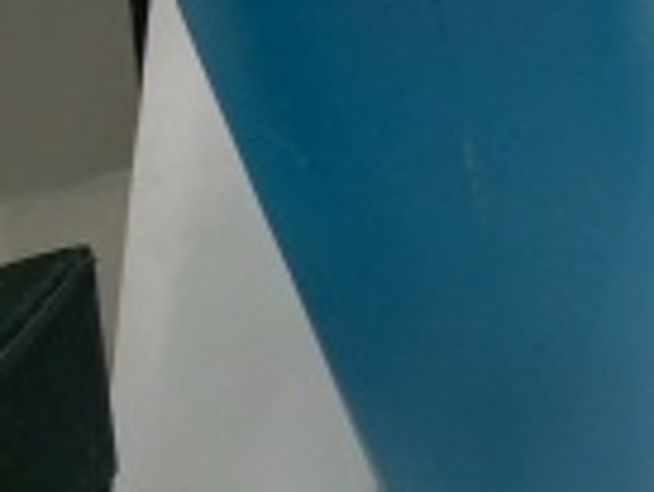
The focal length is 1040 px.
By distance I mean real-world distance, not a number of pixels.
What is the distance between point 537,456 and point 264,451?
10.7cm

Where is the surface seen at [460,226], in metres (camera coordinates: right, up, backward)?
(0.011, 0.002, -0.083)

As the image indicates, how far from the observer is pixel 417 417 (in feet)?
0.36

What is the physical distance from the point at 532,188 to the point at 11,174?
3.939ft

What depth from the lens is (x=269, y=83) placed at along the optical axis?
7.5 cm

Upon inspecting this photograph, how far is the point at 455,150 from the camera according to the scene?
0.08 m

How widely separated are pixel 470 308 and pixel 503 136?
0.84 inches

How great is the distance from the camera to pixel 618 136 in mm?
79

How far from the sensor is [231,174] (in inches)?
10.37

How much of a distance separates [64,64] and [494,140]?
130.2cm

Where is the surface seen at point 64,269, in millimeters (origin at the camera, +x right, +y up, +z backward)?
(-22, -2, -94)

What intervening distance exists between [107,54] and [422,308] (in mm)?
1270

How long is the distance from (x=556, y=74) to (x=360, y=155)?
1.6 centimetres

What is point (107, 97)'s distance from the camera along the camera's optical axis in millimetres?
1266

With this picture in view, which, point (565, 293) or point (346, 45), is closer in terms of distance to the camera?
point (346, 45)

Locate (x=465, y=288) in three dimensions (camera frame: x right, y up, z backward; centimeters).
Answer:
(1.2, -0.4, -8.9)

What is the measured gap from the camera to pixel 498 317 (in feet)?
0.30

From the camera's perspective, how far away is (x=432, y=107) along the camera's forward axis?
0.239 ft

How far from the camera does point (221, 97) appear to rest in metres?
0.08

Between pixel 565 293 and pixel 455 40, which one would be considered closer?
pixel 455 40
